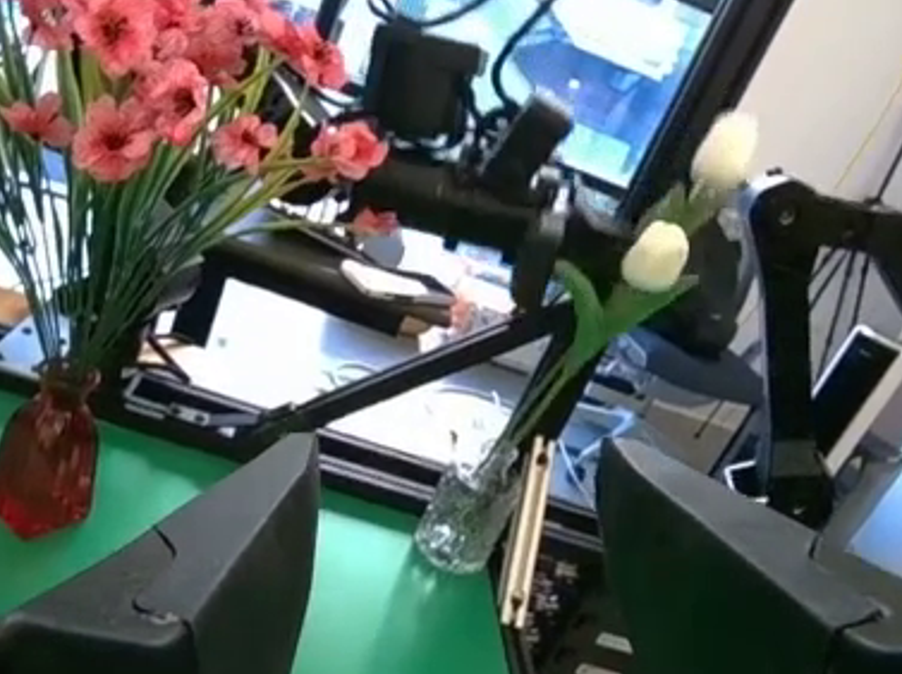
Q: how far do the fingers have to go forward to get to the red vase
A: 33.2 cm.
